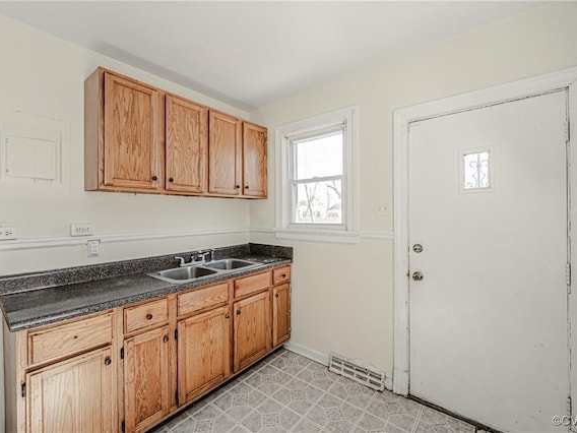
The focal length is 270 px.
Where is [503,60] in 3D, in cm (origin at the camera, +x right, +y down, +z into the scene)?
(137, -100, 170)

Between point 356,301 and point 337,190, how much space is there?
3.41ft

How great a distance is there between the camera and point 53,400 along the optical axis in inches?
52.7

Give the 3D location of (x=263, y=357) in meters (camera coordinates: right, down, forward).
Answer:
(-0.24, 1.34, 2.55)

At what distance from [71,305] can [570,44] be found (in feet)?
10.2

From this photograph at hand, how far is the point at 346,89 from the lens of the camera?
7.89 ft

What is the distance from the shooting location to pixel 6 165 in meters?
1.66

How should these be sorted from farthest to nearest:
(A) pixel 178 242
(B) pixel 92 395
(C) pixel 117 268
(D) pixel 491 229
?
(A) pixel 178 242
(C) pixel 117 268
(D) pixel 491 229
(B) pixel 92 395

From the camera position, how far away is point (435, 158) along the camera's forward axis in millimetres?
1953

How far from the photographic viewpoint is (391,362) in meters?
2.15

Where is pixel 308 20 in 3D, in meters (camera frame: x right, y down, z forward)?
(0.13, -1.25, 1.71)

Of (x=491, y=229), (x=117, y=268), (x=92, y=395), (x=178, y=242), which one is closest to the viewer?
(x=92, y=395)

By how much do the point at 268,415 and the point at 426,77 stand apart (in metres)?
2.69

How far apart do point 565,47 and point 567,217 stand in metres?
0.97

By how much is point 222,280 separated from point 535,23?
2.66 m

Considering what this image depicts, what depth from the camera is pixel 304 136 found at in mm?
2788

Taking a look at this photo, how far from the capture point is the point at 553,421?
1.56 m

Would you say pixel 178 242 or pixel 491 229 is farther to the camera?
pixel 178 242

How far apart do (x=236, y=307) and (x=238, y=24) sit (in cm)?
207

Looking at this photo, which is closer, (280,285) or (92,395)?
(92,395)

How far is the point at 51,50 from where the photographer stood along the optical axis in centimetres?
183

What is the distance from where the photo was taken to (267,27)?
176 cm
